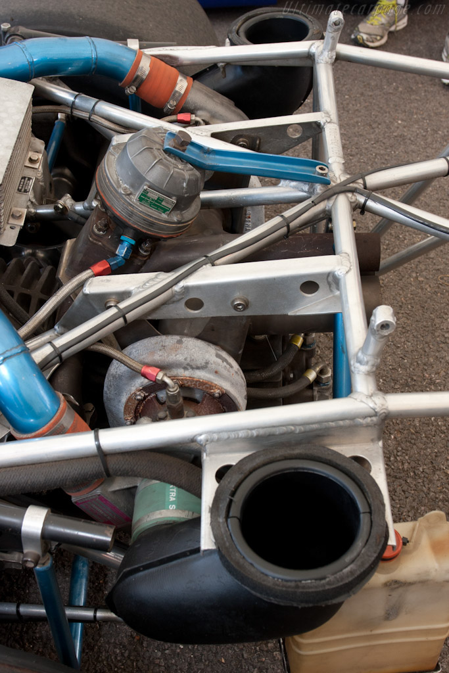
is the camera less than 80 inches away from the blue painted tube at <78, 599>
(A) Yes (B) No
(A)
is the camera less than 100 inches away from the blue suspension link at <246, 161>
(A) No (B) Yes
(B)
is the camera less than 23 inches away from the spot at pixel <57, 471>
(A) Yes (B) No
(B)
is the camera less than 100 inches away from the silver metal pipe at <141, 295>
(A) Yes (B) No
(A)
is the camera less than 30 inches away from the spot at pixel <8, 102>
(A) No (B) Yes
(A)
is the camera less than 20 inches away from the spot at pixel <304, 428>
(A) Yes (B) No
(B)
